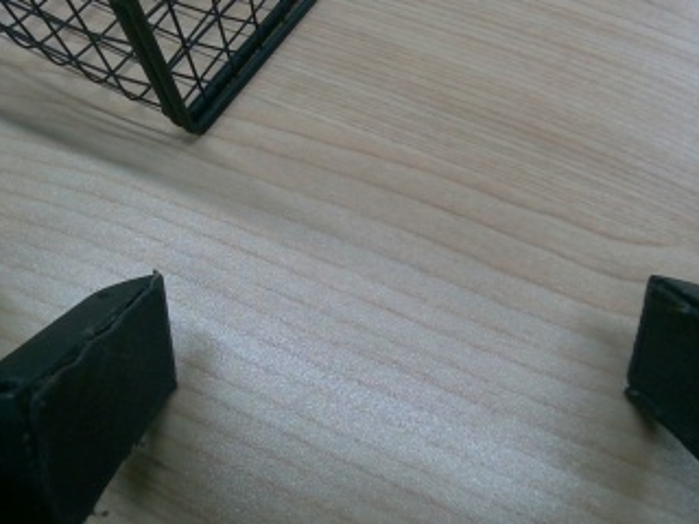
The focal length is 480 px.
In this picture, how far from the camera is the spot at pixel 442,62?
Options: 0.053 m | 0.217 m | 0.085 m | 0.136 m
0.136 m

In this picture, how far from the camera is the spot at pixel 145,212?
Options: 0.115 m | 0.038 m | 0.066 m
0.115 m

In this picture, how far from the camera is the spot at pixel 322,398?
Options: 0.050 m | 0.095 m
0.095 m

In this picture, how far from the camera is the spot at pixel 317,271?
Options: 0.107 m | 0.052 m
0.107 m

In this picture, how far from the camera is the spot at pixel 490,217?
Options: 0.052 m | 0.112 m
0.112 m

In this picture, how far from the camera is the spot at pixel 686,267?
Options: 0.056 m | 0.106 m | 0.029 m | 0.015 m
0.106 m

